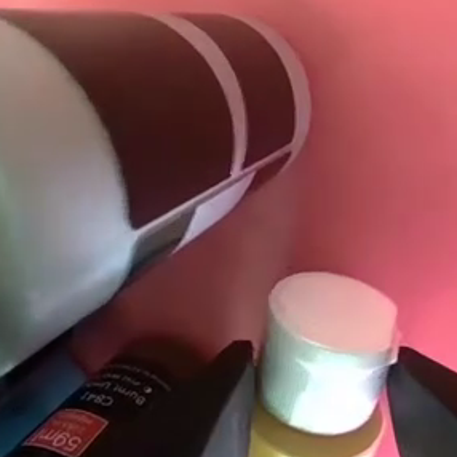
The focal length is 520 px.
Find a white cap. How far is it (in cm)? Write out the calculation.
Location: (331, 328)
Opposite edges: (318, 433), (337, 275)
Size in pixels = sqrt((337 - 318)^2 + (433 - 275)^2) = 159 px
Real size ≈ 3.2 cm
Depth = focal length * real size / size in pixels = 520 * 3.2 / 159 = 10.5 cm
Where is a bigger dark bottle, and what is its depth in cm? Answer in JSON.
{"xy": [80, 435], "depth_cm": 10.9}
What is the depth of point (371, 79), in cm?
9.7
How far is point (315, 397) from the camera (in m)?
0.096
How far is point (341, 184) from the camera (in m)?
0.107
